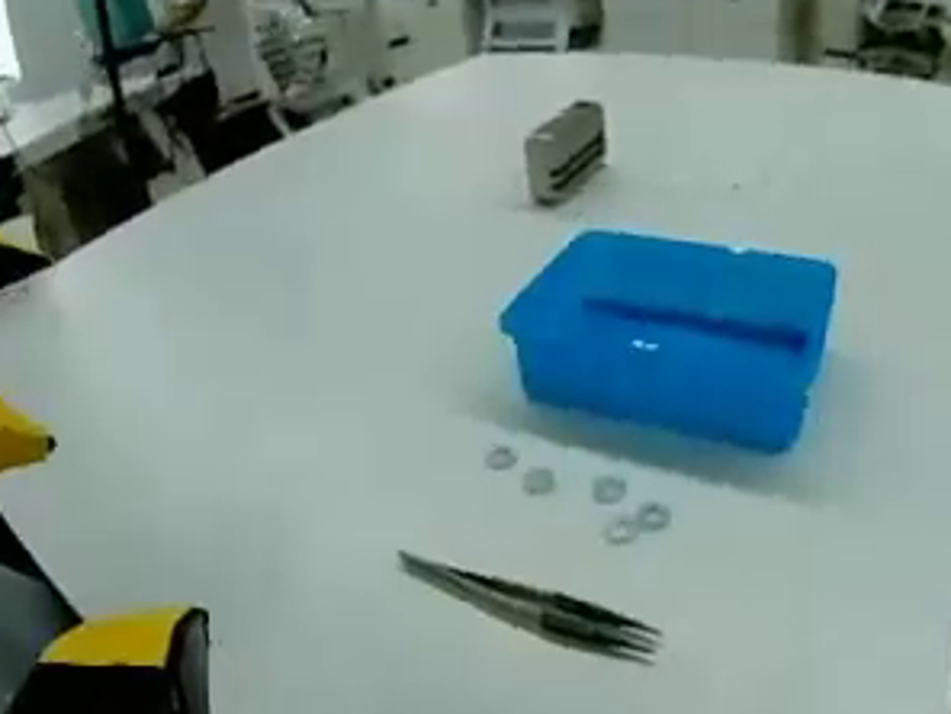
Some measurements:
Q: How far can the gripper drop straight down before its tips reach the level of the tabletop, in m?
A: 0.130 m
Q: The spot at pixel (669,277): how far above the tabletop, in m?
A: 0.029 m
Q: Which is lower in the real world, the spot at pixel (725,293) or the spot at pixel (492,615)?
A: The spot at pixel (492,615)
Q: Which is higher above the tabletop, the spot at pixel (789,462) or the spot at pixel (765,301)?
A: The spot at pixel (765,301)
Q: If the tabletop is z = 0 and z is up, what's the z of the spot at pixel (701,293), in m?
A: 0.023 m
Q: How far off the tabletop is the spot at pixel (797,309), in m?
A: 0.026 m
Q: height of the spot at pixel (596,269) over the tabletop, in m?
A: 0.026 m
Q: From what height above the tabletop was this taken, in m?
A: 0.248 m
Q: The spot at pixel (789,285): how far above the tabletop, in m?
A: 0.040 m
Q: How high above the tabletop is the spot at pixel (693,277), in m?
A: 0.032 m
